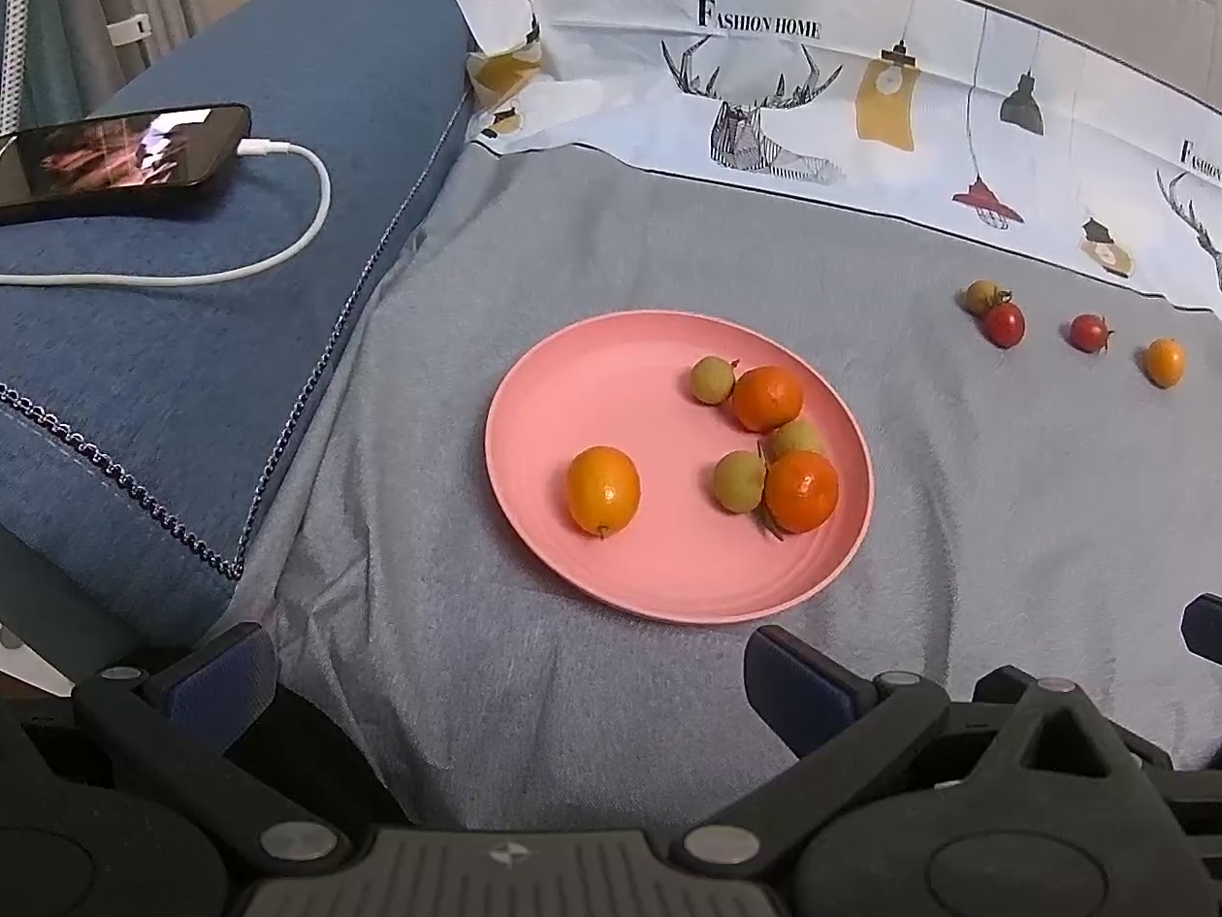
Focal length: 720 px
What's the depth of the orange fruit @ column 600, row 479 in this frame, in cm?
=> 32.3 centimeters
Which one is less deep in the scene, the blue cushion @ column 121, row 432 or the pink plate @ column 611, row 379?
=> the blue cushion
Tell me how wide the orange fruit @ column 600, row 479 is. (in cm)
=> 3.4 centimeters
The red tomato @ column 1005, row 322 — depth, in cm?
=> 41.4 centimeters
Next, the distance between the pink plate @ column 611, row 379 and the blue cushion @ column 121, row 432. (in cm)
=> 25.8 centimeters
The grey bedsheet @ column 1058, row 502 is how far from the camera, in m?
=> 0.342 meters
